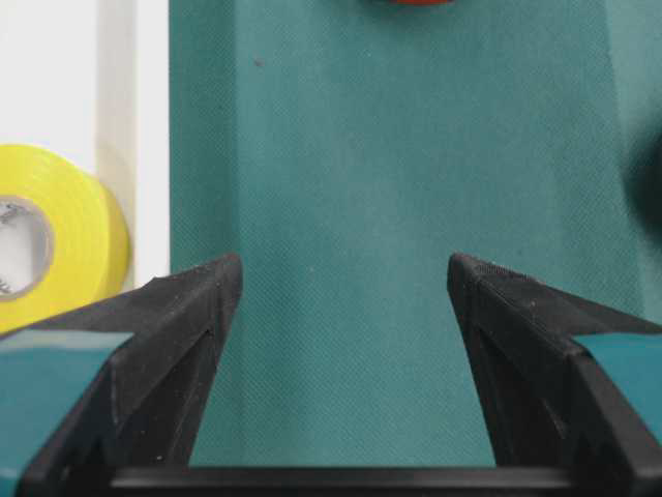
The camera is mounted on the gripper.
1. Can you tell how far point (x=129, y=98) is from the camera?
25.1cm
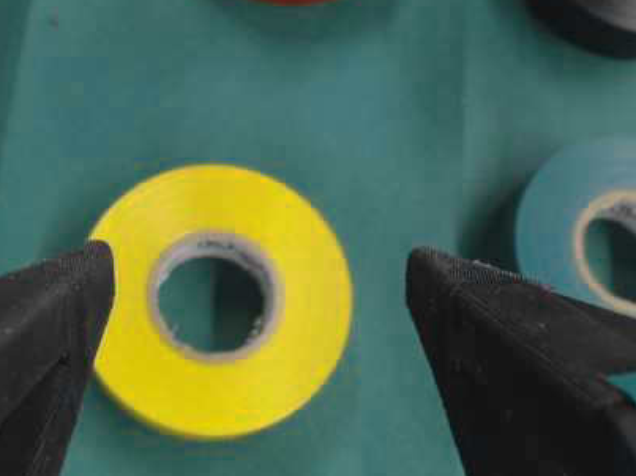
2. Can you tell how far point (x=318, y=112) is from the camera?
30.7cm
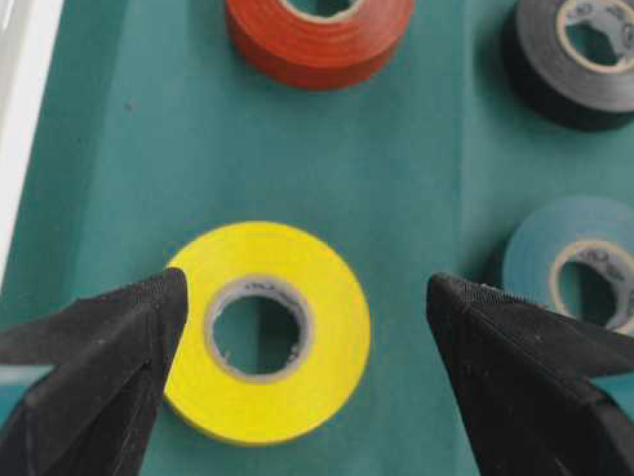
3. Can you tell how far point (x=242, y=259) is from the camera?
27.5cm
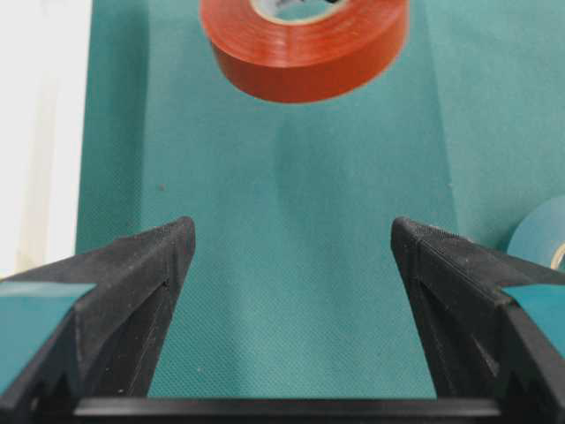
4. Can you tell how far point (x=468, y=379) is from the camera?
11.9cm
